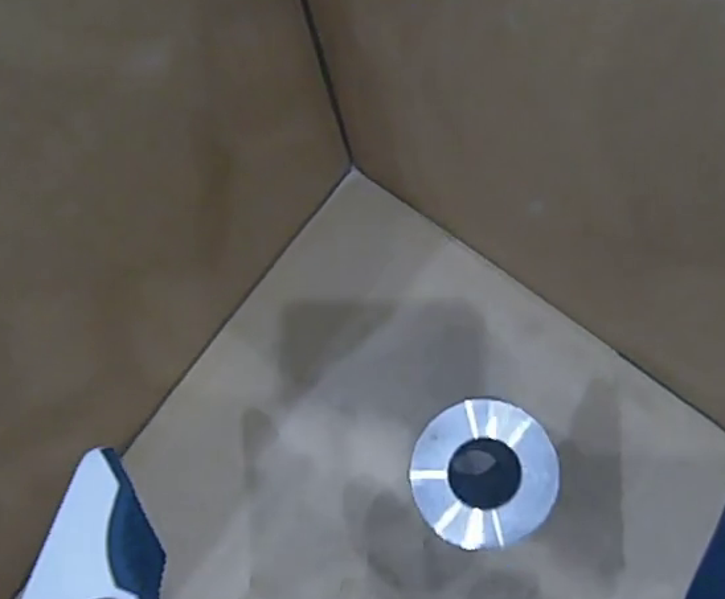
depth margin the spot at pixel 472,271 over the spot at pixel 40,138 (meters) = 0.093
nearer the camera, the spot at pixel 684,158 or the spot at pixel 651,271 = spot at pixel 684,158
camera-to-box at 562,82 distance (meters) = 0.120
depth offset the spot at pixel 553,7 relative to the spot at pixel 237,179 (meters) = -0.080
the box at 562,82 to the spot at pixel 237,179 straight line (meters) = 0.098
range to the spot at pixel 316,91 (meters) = 0.192
